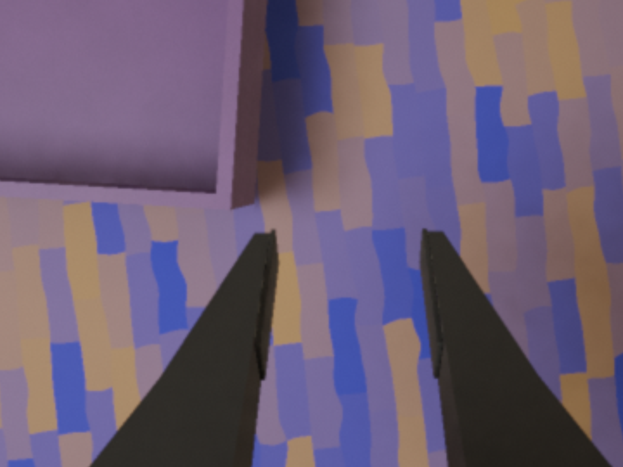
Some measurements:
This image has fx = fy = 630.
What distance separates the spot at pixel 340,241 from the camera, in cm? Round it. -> 19 centimetres
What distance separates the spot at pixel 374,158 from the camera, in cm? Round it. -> 19 centimetres
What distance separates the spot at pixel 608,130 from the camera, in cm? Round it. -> 18 centimetres
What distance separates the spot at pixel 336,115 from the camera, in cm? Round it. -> 19 centimetres
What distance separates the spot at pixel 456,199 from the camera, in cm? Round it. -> 18 centimetres
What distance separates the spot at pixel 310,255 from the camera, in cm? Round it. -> 19 centimetres
